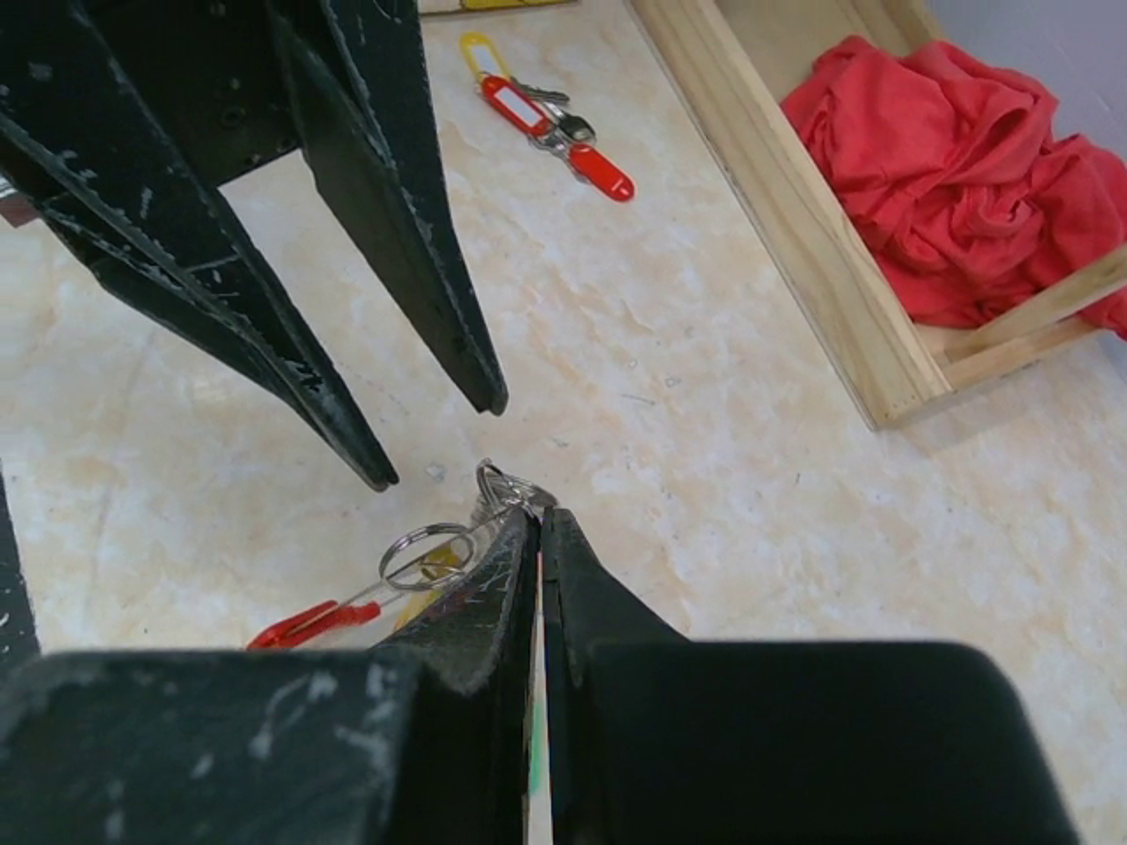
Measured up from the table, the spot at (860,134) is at 67 mm.
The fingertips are 174 mm off the table.
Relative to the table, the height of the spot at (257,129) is 188 mm.
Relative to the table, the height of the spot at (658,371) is 0 mm.
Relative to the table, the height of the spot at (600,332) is 0 mm.
